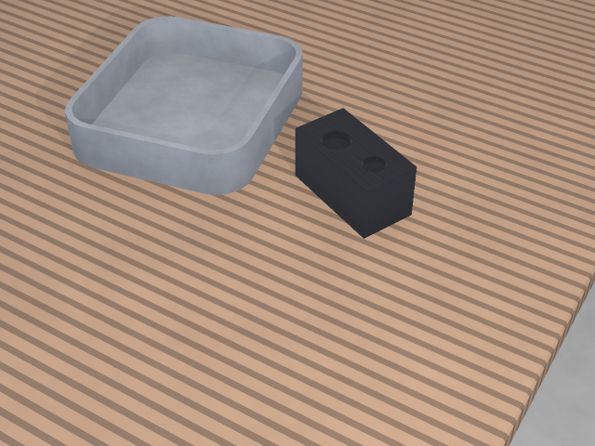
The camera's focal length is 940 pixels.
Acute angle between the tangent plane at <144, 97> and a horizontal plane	0°
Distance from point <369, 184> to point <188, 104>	24.4cm
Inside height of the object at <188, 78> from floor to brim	3.9cm
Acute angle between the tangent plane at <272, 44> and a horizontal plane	90°
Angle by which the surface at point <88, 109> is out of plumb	0°
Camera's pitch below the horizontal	43°
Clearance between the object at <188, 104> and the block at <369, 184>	3.5cm
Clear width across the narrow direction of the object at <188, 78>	16.4cm
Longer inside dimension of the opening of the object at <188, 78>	18.5cm
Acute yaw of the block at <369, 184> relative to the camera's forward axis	35°
